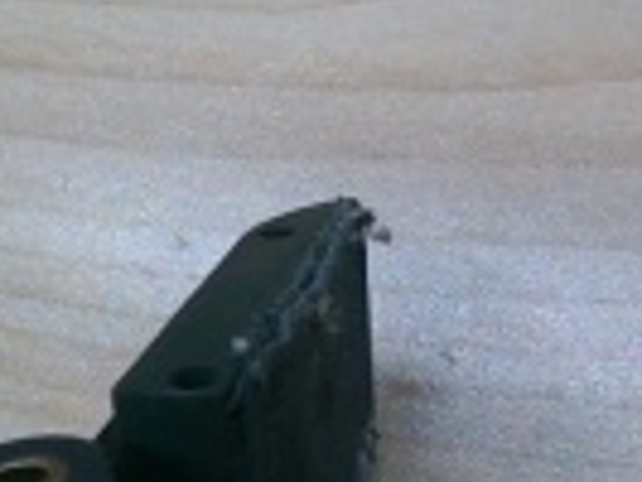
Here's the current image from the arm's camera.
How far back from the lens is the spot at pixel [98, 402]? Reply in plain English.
The spot at pixel [98, 402] lies at roughly 117 mm from the camera.

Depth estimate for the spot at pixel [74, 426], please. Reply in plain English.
The spot at pixel [74, 426] sits 116 mm from the camera.

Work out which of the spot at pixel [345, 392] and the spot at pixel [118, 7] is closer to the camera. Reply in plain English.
Comparing the spot at pixel [345, 392] and the spot at pixel [118, 7], the smaller distance from the camera belongs to the spot at pixel [345, 392].

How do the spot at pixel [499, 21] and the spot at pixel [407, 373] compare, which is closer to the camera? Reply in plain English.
Of the spot at pixel [499, 21] and the spot at pixel [407, 373], the one in front from the camera's view is the spot at pixel [407, 373].

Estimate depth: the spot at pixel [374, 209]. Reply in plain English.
The depth at the spot at pixel [374, 209] is 122 mm.

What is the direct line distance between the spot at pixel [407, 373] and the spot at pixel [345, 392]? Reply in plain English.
The 3D distance between the spot at pixel [407, 373] and the spot at pixel [345, 392] comes to 24 mm.

